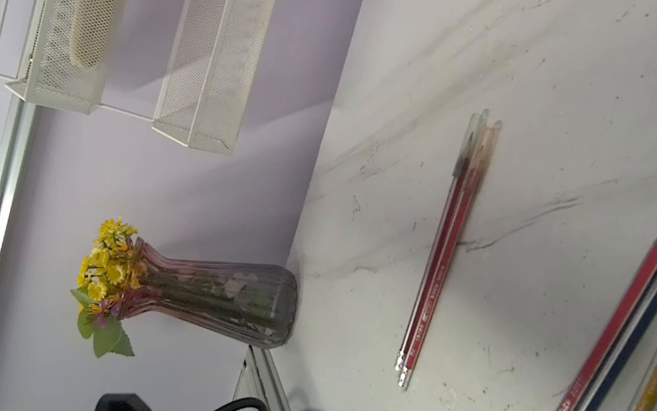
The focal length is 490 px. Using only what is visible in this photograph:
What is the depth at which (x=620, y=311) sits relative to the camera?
24.1cm

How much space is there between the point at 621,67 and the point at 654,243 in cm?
9.6

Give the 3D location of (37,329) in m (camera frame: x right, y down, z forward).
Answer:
(-0.415, 0.162, 0.683)

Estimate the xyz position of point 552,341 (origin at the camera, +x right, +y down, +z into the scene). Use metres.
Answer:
(0.122, 0.068, 0.280)

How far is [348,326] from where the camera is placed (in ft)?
1.655

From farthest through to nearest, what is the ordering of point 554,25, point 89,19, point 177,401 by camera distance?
point 177,401 > point 89,19 > point 554,25

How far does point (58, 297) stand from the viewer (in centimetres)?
68.2

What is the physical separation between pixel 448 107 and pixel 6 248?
0.602 m

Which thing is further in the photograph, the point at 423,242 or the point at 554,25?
the point at 423,242

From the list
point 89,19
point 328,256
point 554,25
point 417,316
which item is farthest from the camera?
point 328,256

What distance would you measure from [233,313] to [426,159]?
13.05 inches

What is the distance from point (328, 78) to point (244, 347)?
1.388 ft

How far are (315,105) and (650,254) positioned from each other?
0.555 meters

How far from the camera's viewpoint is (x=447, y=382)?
351mm

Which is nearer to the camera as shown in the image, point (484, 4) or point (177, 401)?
point (484, 4)

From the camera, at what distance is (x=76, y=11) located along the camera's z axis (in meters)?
0.485

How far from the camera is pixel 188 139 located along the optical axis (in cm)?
53.3

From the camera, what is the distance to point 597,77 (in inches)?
11.22

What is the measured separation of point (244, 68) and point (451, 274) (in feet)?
1.120

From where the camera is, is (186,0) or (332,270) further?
(186,0)

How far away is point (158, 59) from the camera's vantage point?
0.642 m

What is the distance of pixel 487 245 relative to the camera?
0.342m

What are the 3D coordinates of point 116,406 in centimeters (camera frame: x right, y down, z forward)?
(-8.2, 7.1, 18.8)
